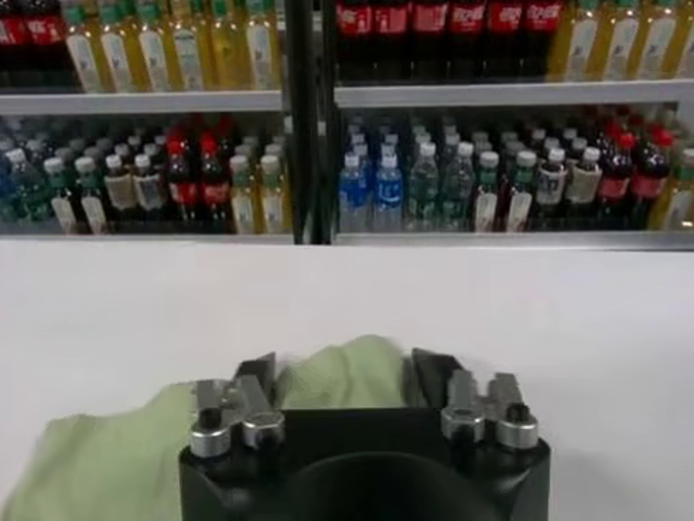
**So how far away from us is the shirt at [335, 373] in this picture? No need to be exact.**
24 centimetres

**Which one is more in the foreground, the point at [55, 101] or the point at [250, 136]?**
the point at [55, 101]

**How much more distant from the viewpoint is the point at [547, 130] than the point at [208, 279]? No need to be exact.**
87 centimetres

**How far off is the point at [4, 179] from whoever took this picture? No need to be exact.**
108 centimetres

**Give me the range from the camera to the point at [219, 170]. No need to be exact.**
105 centimetres

